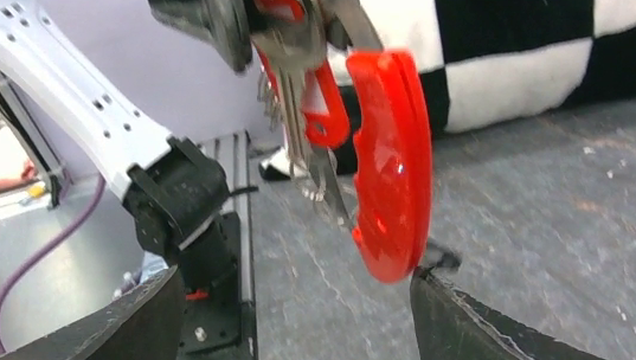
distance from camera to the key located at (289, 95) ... 12.0 cm
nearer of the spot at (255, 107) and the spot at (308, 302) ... The spot at (308, 302)
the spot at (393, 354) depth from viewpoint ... 40.7 cm
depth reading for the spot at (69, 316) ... 53.1 cm
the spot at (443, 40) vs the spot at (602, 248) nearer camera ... The spot at (602, 248)
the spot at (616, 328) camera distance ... 38.2 cm
